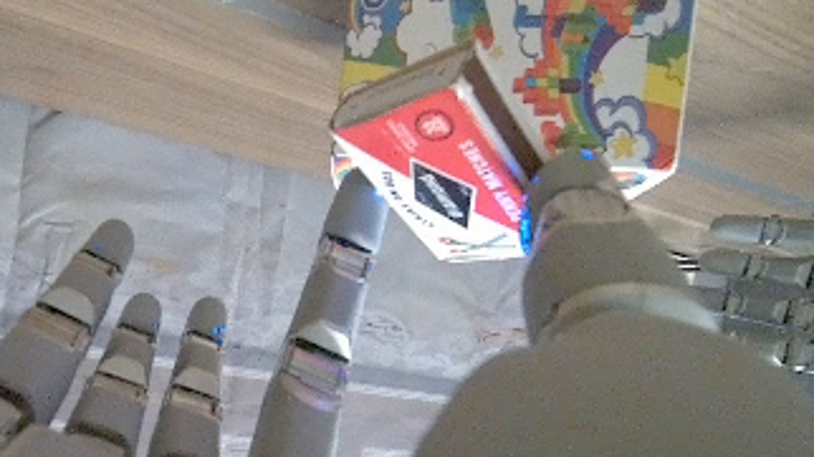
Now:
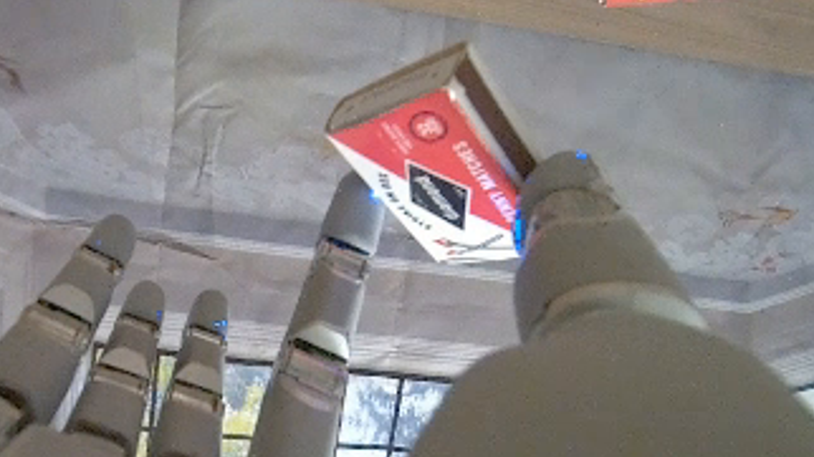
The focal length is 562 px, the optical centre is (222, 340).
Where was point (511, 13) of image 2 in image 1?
[312, 168]
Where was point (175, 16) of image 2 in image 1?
[22, 140]
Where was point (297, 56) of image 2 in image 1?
[135, 185]
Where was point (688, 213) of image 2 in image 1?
[454, 330]
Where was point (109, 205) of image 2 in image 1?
out of view
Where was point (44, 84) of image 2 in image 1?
out of view
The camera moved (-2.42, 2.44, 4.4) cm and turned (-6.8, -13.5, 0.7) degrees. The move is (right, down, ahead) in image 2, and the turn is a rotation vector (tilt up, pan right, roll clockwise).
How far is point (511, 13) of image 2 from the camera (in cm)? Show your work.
Match in image 1: (312, 168)
Lens distortion: small, but non-square pixels can throw off triangulation
Depth ≈ 47.7 cm
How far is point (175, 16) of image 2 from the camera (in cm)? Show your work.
Match in image 1: (22, 140)
Lens distortion: small, but non-square pixels can throw off triangulation
Depth ≈ 46.8 cm
